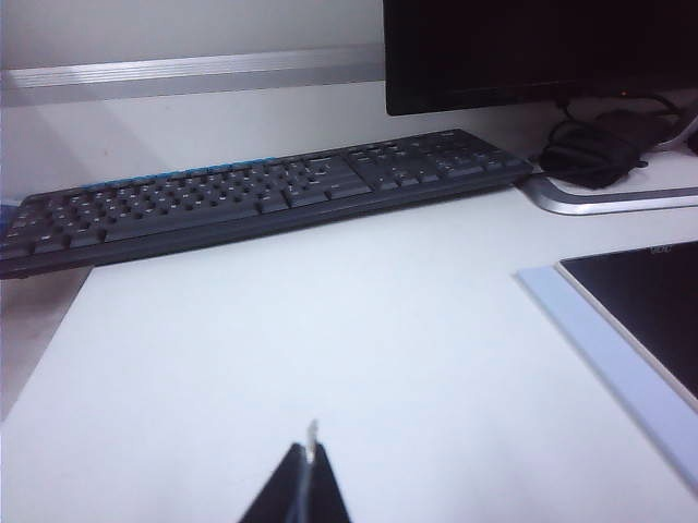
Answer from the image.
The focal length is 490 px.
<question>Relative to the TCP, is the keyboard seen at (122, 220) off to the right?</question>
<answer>no</answer>
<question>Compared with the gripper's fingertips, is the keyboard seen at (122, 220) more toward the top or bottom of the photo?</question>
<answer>The keyboard seen at (122, 220) is nearer the top of the photo than the gripper's fingertips.</answer>
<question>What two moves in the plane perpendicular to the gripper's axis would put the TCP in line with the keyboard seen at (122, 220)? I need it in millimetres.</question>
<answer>It's 174 millimetres left and 77 millimetres down.</answer>
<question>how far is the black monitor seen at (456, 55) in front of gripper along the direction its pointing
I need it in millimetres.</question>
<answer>I'd say 346 millimetres.</answer>
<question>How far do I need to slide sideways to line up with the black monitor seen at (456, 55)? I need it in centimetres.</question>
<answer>Probably 8 centimetres right.</answer>
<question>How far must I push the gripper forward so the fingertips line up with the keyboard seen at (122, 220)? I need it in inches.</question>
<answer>Estimated 11 inches.</answer>
